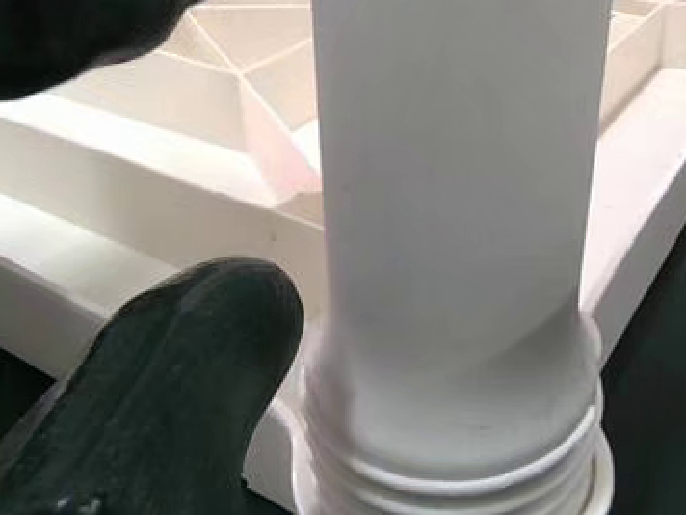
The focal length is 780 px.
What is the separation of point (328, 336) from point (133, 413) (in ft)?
0.16

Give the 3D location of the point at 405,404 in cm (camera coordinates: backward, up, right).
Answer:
(-10.6, -1.9, 0.9)

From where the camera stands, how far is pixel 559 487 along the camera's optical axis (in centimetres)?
10.9

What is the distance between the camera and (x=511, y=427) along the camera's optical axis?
10.4cm

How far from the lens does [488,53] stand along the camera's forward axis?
80 millimetres

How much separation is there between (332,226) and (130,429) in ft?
0.15

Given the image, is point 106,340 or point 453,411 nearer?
point 106,340

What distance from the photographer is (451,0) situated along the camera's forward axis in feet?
0.26

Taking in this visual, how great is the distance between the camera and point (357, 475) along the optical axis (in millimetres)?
111

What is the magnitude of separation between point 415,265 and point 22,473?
0.161 feet

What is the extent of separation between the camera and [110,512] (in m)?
0.06

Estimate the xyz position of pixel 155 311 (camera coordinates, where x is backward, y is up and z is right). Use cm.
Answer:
(-7.9, -0.5, -1.8)

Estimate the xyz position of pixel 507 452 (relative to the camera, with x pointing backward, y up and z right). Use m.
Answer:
(-0.105, -0.026, 0.022)

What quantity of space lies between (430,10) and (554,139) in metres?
0.02

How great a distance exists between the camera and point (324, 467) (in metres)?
0.12

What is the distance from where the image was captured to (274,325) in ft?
0.30

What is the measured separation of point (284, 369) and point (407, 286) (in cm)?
1.8

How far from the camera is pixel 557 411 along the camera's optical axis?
0.11 metres

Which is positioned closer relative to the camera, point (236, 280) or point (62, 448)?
point (62, 448)
